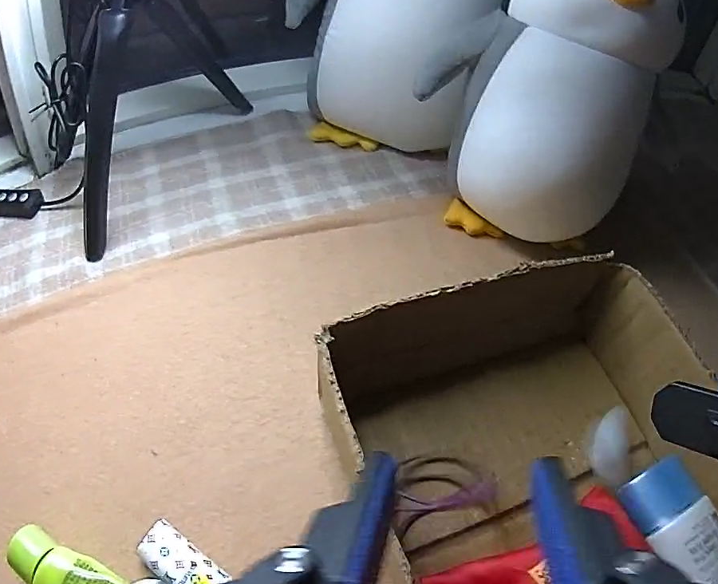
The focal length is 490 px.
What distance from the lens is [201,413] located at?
0.238 metres

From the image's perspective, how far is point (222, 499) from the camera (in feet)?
0.692

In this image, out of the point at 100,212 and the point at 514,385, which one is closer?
the point at 514,385

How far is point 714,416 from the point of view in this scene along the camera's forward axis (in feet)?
0.350

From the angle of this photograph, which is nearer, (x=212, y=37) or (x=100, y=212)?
(x=100, y=212)

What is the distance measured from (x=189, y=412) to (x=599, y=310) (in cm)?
23.1

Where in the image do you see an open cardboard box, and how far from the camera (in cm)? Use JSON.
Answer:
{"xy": [463, 321], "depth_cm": 22.8}

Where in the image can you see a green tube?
[64,576]

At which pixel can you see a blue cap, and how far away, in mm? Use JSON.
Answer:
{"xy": [660, 491], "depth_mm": 187}

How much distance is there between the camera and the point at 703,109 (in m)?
0.575

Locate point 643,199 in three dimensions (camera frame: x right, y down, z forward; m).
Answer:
(0.252, -0.090, 0.387)

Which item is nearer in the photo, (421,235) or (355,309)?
(355,309)

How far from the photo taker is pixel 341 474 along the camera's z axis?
22.2 cm

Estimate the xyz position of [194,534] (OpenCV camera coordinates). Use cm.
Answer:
(-8.1, 10.8, 19.9)

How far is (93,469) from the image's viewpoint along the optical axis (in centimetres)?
21.4

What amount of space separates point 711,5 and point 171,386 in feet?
2.711

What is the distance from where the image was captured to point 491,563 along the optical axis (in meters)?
0.161

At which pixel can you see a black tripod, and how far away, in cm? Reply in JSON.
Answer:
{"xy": [104, 73], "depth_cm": 25.9}

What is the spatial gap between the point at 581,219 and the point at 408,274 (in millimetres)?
119

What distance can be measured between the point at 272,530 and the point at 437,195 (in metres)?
0.254

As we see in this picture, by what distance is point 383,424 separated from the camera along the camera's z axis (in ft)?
0.763
